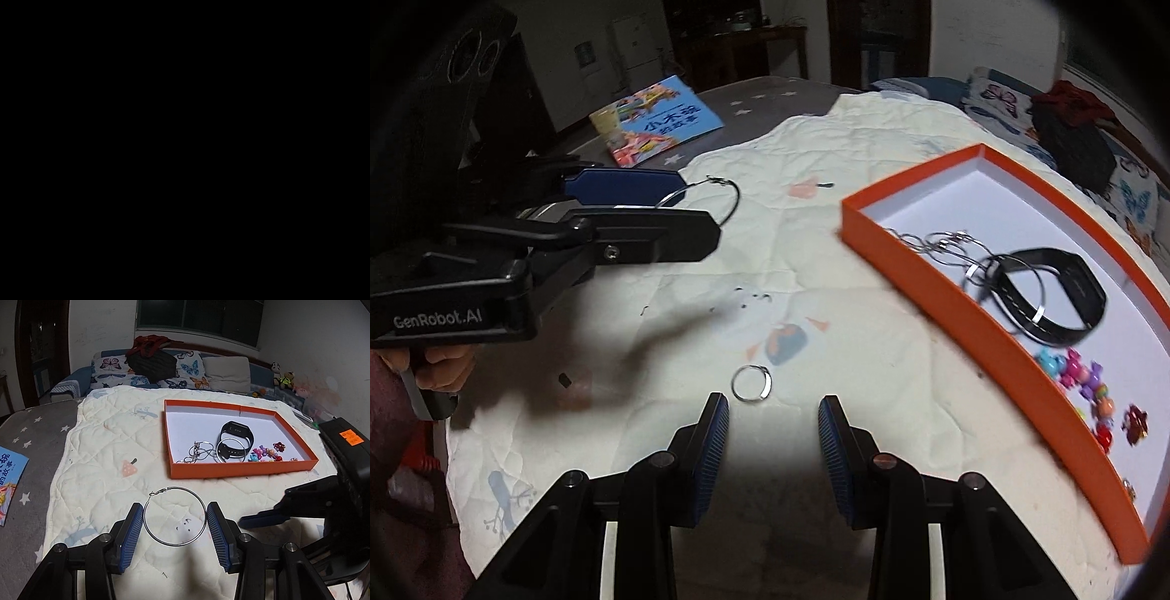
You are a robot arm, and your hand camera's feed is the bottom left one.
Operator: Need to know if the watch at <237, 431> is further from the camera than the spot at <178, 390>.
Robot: No.
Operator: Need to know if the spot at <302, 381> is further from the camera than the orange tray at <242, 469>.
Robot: Yes.
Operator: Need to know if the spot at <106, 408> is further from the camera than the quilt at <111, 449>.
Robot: Yes.
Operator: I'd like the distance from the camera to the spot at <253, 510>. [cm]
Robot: About 19.1 cm from the camera.
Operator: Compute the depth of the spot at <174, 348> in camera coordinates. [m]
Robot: It's roughly 1.752 m from the lens.
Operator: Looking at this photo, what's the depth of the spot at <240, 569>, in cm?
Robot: I'd say 6.0 cm.
